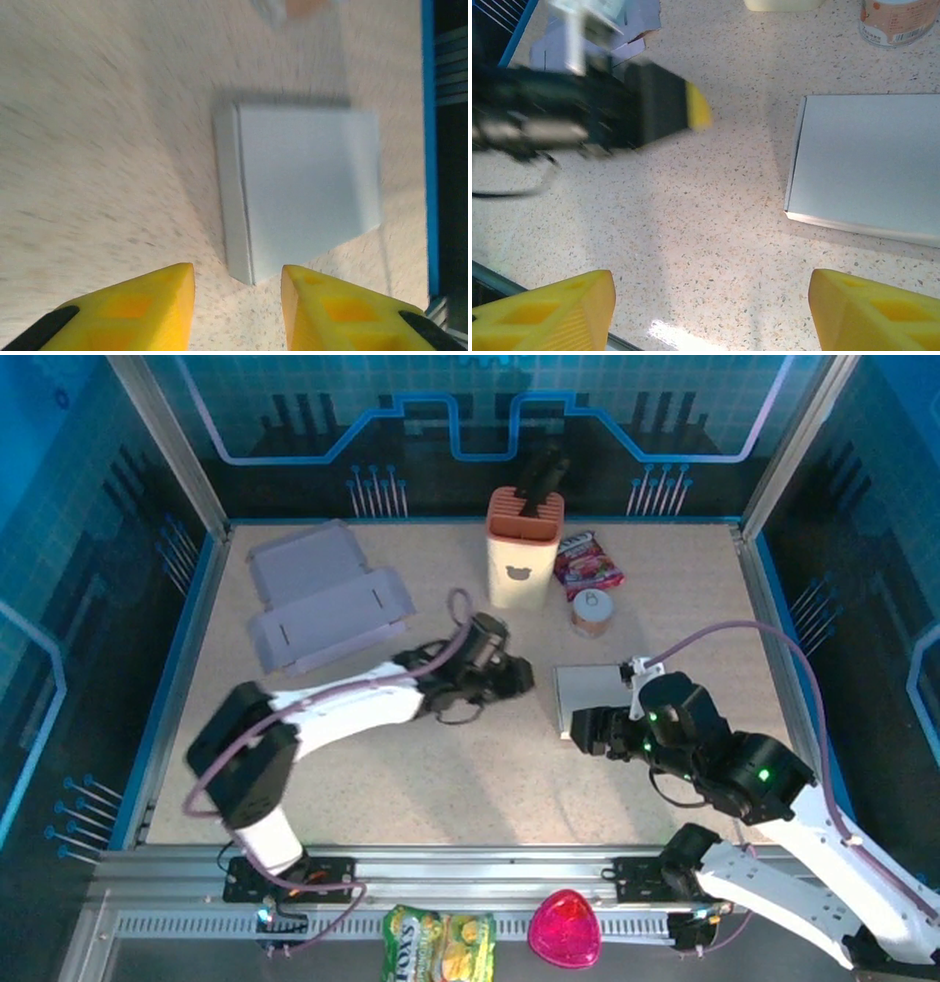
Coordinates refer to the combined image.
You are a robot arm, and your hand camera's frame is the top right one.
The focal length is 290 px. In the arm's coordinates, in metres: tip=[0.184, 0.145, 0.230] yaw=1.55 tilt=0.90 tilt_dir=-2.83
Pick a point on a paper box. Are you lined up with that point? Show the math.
Paper box: at (871, 160)
Going straight down, the gripper lands at: (796, 287)
Offset right in the image ≈ 0.085 m
Offset up in the image ≈ 0.108 m
Image right, in the arm's axes = (cos(yaw), sin(yaw)) = (cos(1.55), sin(1.55)) = (0.021, 1.000)
Image up, in the arm's axes = (-sin(yaw), cos(yaw)) = (-1.000, 0.021)
Move = offset right × image right + offset up × image up = 0.085 × (0.021, 1.000) + 0.108 × (-1.000, 0.021) = (-0.106, 0.087) m
New position = tip + move = (0.184, 0.145) + (-0.106, 0.087) = (0.078, 0.232) m
Length of the move = √((-0.106)² + 0.087²) = 0.137 m
Lined up (within 0.02 m)? 0.137 ≥ 0.02, so no
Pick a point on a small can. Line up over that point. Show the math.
Small can: at (896, 18)
Going straight down, the gripper lands at: (796, 287)
Offset right in the image ≈ 0.134 m
Offset up in the image ≈ 0.248 m
Image right, in the arm's axes = (cos(yaw), sin(yaw)) = (cos(1.55), sin(1.55)) = (0.021, 1.000)
Image up, in the arm's axes = (-sin(yaw), cos(yaw)) = (-1.000, 0.021)
Move = offset right × image right + offset up × image up = 0.134 × (0.021, 1.000) + 0.248 × (-1.000, 0.021) = (-0.245, 0.139) m
New position = tip + move = (0.184, 0.145) + (-0.245, 0.139) = (-0.061, 0.284) m
Length of the move = √((-0.245)² + 0.139²) = 0.282 m
Lined up before the move (within 0.02 m)? 0.282 ≥ 0.02, so no
